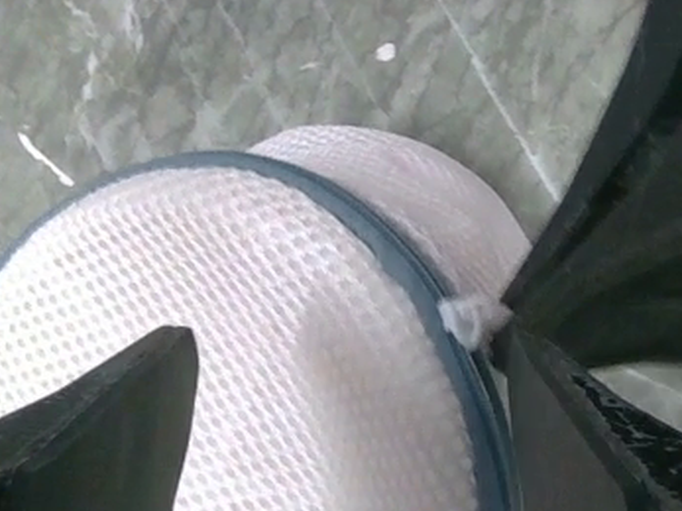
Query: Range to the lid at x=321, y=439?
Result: around 17 centimeters
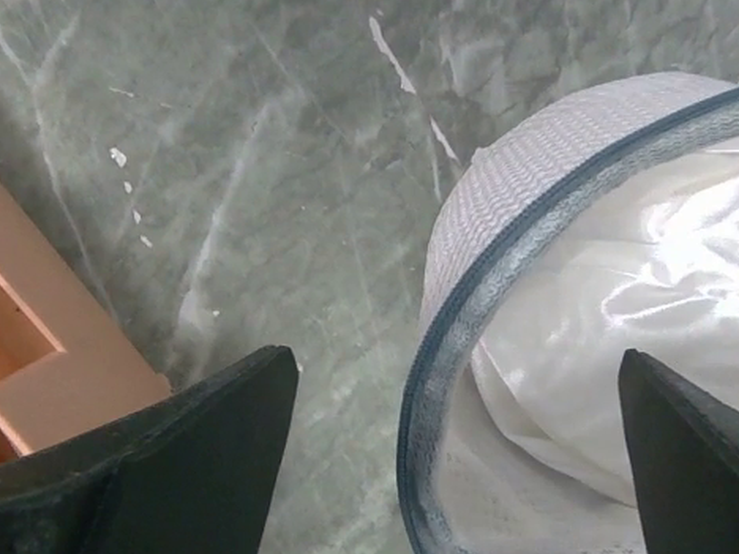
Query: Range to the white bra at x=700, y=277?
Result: around 22 centimeters
